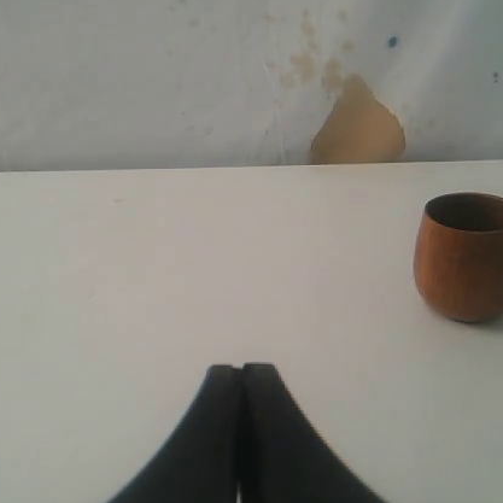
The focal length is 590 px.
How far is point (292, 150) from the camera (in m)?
0.721
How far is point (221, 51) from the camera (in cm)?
67.8
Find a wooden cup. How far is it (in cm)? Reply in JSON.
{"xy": [469, 247], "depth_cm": 38.5}
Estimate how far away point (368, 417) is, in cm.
35.0
